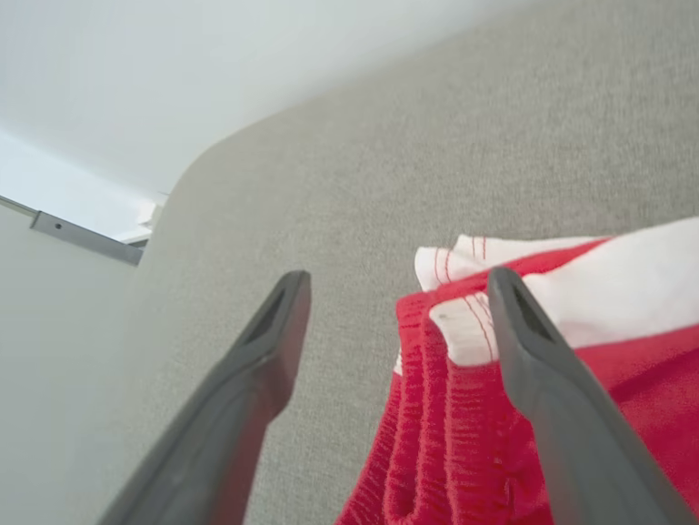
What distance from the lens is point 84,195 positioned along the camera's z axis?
109.0 cm

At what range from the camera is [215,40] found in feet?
1.914

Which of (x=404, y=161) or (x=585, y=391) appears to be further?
(x=404, y=161)

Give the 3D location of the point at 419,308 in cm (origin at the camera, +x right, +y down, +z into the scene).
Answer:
(2.5, 1.7, 15.9)

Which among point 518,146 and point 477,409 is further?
point 518,146

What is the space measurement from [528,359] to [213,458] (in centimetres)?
5.6

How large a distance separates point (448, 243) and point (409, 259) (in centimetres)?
2.4

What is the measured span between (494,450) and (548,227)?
0.321 ft

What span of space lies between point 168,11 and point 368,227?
1.512ft

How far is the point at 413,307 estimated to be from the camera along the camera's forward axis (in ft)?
0.537

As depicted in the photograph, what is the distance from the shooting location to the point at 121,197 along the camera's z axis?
1117 mm

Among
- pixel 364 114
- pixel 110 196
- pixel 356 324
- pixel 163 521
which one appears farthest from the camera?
pixel 110 196

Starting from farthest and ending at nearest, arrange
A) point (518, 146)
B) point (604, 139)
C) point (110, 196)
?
point (110, 196)
point (518, 146)
point (604, 139)

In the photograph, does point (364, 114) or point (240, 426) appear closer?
point (240, 426)

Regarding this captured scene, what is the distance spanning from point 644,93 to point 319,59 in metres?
0.464

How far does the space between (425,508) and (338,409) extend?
0.106m

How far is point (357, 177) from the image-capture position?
296mm

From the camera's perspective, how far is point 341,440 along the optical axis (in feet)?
0.731

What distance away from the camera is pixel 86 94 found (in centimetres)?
75.7

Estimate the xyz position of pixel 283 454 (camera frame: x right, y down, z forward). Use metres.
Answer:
(-0.037, 0.108, 0.254)

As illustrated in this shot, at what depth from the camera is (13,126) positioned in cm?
91.8

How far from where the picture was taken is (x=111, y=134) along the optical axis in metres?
0.851

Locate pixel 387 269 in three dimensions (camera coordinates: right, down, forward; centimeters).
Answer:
(2.1, 0.4, 23.8)
